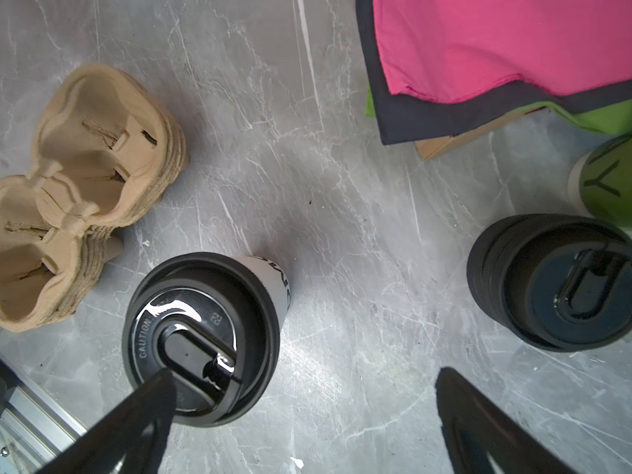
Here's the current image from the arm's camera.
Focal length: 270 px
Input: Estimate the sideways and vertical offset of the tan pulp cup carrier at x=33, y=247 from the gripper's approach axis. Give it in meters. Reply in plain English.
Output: The alignment correction needed for the tan pulp cup carrier at x=33, y=247 in the gripper's own frame is 0.257 metres left and 0.042 metres down.
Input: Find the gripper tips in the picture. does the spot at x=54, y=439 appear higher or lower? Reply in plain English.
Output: In the picture, the spot at x=54, y=439 appears lower than the gripper tips.
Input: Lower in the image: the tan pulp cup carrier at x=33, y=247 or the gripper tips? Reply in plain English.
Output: In the image, the gripper tips appear lower than the tan pulp cup carrier at x=33, y=247.
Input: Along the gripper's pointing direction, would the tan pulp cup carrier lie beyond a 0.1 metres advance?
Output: yes
